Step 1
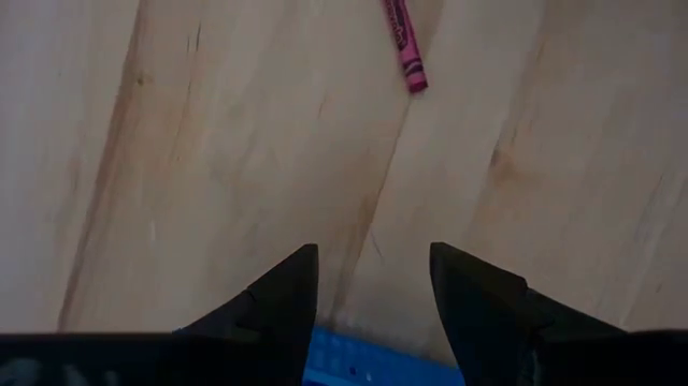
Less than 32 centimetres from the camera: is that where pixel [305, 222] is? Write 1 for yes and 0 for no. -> 1
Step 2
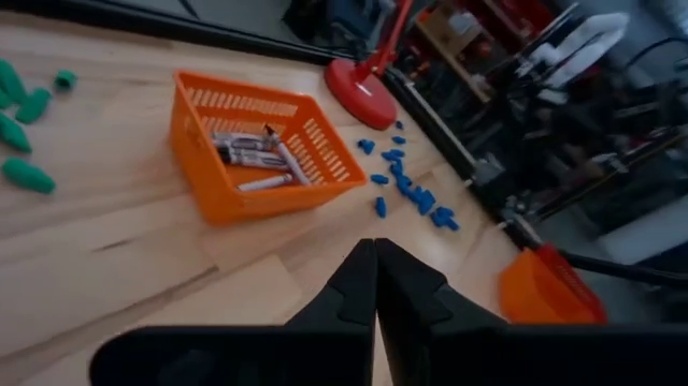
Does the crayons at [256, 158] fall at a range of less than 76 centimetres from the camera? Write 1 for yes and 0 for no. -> 1
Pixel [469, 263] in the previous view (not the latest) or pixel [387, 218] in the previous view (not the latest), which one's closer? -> Pixel [469, 263] in the previous view (not the latest)
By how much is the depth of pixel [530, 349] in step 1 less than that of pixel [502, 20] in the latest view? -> 270.3 centimetres
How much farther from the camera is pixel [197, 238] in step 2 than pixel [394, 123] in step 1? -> 7.6 centimetres
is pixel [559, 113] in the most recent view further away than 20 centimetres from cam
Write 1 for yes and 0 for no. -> 1
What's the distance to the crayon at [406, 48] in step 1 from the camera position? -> 16.0 centimetres
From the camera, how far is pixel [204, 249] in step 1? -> 17.7 centimetres
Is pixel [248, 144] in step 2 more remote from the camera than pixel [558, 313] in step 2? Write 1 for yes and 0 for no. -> 0
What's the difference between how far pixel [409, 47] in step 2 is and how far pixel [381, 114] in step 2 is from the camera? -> 212.8 centimetres
